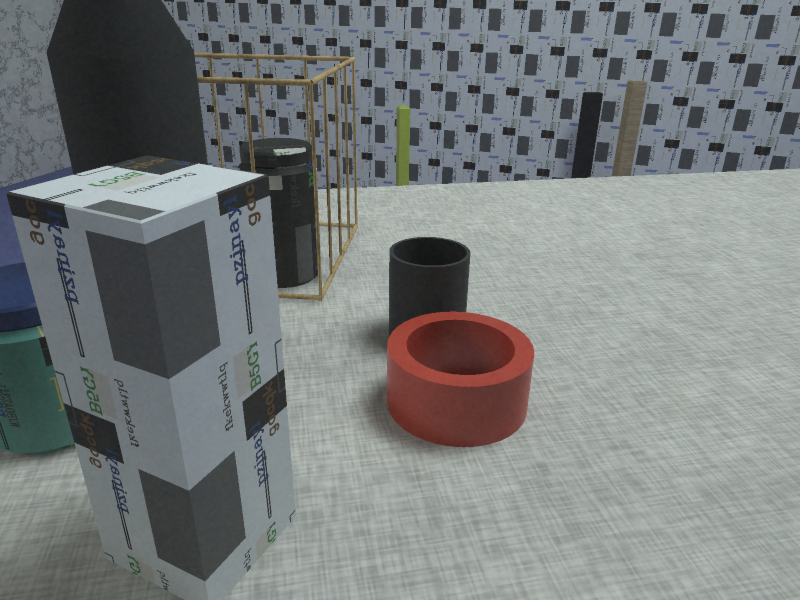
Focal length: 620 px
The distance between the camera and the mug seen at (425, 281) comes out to 49cm.
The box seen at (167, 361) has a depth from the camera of 24cm.
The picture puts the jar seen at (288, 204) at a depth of 59cm.
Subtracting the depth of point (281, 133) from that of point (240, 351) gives -364cm.
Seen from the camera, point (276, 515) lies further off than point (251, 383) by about 5cm.
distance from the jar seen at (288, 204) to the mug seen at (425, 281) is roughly 17cm
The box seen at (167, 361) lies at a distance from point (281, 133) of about 389cm.
